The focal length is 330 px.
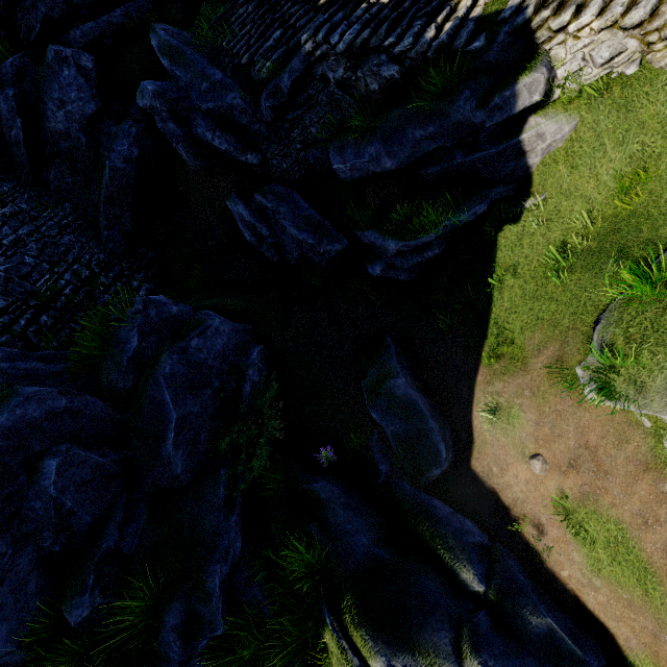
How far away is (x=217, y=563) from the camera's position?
5805 mm

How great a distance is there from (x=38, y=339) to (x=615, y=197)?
1379cm

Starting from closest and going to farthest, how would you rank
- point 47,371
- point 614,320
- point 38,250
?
point 614,320 → point 47,371 → point 38,250

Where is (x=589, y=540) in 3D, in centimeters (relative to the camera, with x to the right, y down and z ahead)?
(406, 328, 529)

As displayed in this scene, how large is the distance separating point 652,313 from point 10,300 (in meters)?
14.5

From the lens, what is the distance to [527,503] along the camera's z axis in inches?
246

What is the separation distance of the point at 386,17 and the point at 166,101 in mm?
6799

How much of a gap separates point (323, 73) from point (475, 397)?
330 inches

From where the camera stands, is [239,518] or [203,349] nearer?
[239,518]

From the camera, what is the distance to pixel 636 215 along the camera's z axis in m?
5.61

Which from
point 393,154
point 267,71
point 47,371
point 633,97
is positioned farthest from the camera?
point 267,71

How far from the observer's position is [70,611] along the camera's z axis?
5344 mm

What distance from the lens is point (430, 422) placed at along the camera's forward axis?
7219 mm

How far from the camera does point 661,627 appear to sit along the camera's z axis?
4.52 metres

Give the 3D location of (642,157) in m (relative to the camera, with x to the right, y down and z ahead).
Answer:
(5.18, -2.95, 5.59)

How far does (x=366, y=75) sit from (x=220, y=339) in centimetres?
706

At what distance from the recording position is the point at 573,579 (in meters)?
5.55

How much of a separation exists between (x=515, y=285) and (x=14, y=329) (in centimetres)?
1280

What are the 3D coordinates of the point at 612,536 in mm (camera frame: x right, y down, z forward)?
(4134, 3006, 4945)

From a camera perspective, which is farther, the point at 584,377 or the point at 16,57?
the point at 16,57

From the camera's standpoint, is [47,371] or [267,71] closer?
[47,371]

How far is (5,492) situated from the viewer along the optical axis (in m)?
5.49

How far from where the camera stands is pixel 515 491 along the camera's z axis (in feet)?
21.3
